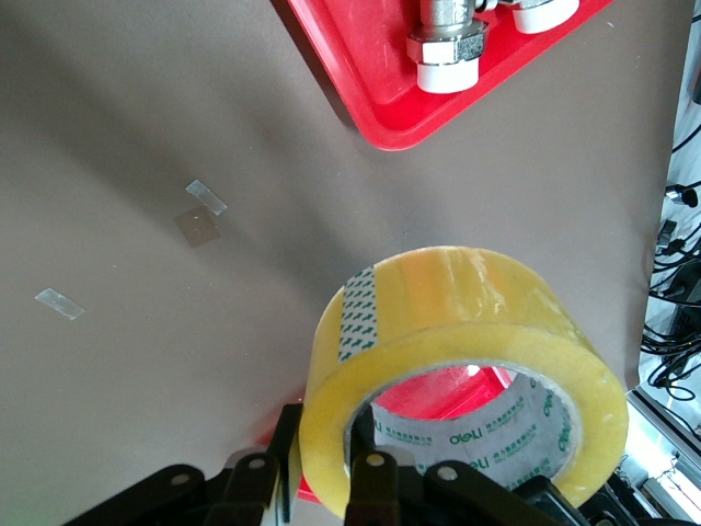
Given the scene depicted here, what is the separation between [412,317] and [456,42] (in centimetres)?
20.3

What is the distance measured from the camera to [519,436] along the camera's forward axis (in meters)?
0.17

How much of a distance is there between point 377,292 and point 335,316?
0.70 inches

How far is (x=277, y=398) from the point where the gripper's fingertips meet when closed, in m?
0.34

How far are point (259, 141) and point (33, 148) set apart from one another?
0.13m

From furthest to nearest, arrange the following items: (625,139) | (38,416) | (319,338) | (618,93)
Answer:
(625,139) > (618,93) > (38,416) > (319,338)

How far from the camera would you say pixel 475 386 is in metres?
0.66

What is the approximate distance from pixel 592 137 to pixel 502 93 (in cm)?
14.2

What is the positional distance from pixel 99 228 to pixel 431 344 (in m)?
0.26

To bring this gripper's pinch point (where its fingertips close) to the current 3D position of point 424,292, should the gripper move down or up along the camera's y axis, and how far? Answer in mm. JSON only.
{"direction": "up", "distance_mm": 55}

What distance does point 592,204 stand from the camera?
499 millimetres

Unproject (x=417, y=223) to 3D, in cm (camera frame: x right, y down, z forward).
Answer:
(6.1, -4.2, 40.3)

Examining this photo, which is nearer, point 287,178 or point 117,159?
point 117,159

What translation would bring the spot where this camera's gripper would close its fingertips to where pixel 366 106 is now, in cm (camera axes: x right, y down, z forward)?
(1.8, -16.6, 10.9)

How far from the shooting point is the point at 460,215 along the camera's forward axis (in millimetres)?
419

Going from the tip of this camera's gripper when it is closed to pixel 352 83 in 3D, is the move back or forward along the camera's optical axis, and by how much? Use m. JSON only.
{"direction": "forward", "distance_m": 0.097}

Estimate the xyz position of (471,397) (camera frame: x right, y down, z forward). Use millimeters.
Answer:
(186, 205, 670)

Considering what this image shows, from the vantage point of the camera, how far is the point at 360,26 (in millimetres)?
269

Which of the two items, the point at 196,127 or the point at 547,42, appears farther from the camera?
the point at 547,42

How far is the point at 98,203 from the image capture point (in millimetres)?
276

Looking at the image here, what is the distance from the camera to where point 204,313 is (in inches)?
14.50

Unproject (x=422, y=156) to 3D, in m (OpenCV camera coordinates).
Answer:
(0.057, -0.094, 0.357)

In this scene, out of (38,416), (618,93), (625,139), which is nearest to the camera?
(38,416)

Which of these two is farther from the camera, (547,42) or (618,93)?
(618,93)

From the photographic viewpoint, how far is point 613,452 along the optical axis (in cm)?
14.3

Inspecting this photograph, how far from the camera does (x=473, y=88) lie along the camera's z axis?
0.29 m
